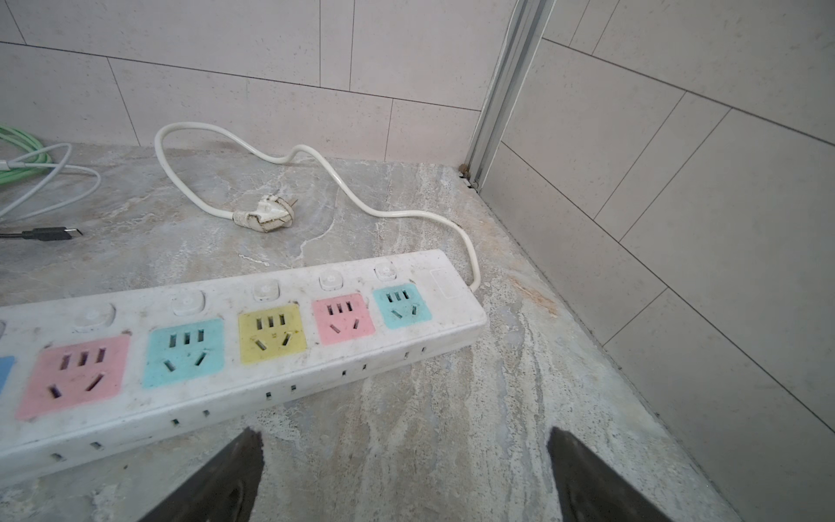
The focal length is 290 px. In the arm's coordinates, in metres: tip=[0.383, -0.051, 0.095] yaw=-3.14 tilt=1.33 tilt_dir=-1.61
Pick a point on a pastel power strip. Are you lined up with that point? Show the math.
Pastel power strip: pixel (128, 368)
Spot straight below the gripper: (375, 519)
Error right in the picture ≈ -0.136 m
Error up in the picture ≈ 0.044 m
Picture right, in the arm's axes = (cos(yaw), sin(yaw)) = (cos(-3.14), sin(-3.14)) = (-1.000, -0.002)
Picture up, in the arm's axes = (-sin(yaw), cos(yaw)) = (0.002, -1.000)
Move = error right · picture right + error up · picture up = -0.136 · (-1.000, -0.002) + 0.044 · (0.002, -1.000) = (0.136, -0.044) m
Goal = tip + move = (0.383, -0.051) + (0.136, -0.044) = (0.519, -0.095) m
Distance to move = √(0.136² + (-0.044)²) = 0.143 m
Lined up (within 0.02 m)? 0.143 ≥ 0.02, so no
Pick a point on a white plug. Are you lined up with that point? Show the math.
White plug: pixel (271, 216)
Spot straight below the gripper: (375, 519)
Error right in the picture ≈ -0.120 m
Error up in the picture ≈ 0.201 m
Picture right, in the arm's axes = (cos(yaw), sin(yaw)) = (cos(-3.14), sin(-3.14)) = (-1.000, -0.002)
Picture up, in the arm's axes = (-sin(yaw), cos(yaw)) = (0.002, -1.000)
Move = error right · picture right + error up · picture up = -0.120 · (-1.000, -0.002) + 0.201 · (0.002, -1.000) = (0.120, -0.201) m
Goal = tip + move = (0.383, -0.051) + (0.120, -0.201) = (0.503, -0.252) m
Distance to move = √(0.120² + (-0.201)²) = 0.234 m
Lined up (within 0.02 m)? 0.234 ≥ 0.02, so no
